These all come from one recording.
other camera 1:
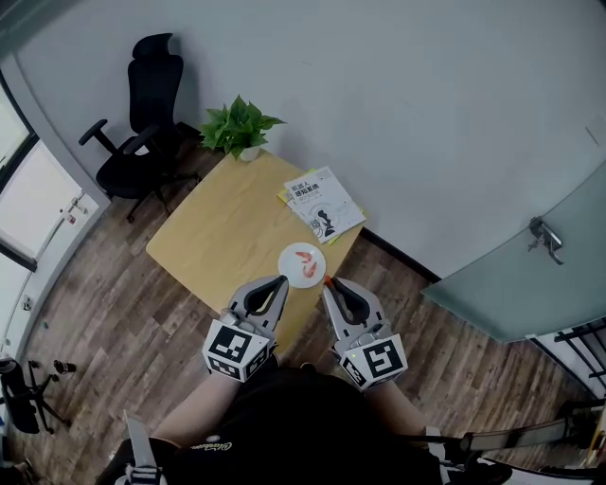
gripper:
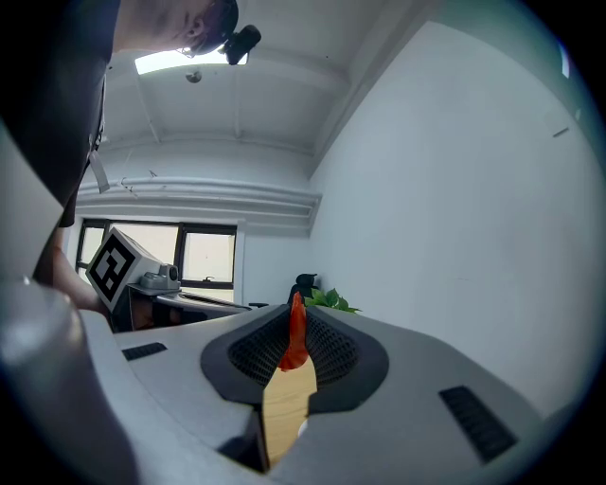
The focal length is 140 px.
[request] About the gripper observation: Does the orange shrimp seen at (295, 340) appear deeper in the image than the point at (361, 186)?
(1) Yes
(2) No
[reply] 2
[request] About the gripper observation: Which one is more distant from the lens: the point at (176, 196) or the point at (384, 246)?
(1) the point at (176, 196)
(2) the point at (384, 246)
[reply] 1
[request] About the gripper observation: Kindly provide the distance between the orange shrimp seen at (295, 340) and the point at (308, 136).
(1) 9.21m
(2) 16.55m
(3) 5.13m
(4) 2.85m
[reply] 4
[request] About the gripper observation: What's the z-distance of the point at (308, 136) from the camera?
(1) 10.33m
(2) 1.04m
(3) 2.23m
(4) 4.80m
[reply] 3
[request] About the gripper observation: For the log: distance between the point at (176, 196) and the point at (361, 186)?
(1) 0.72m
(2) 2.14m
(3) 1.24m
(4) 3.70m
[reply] 2
